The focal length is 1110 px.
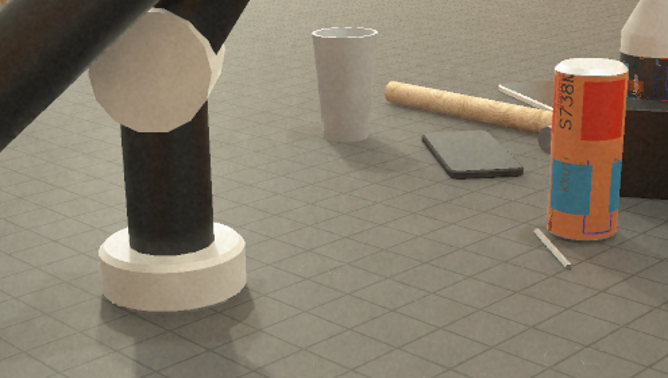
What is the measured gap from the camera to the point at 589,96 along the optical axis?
2.661 feet

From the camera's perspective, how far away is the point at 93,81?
0.69 m

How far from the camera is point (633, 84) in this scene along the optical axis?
3.229 feet

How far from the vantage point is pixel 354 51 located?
1.11 metres

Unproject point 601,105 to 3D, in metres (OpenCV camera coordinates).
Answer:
(0.194, -0.060, 0.813)

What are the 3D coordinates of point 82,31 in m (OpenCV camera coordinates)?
(-0.142, -0.089, 0.627)

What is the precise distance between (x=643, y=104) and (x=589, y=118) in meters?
0.15

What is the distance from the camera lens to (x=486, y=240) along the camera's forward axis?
857 millimetres

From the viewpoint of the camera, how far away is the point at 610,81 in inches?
31.83

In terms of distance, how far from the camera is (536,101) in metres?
1.27

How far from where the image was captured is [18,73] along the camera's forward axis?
2.030 ft

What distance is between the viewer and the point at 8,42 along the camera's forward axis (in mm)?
618

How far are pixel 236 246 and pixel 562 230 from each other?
0.849ft

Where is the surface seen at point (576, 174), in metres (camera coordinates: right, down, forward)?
(0.181, -0.010, 0.830)
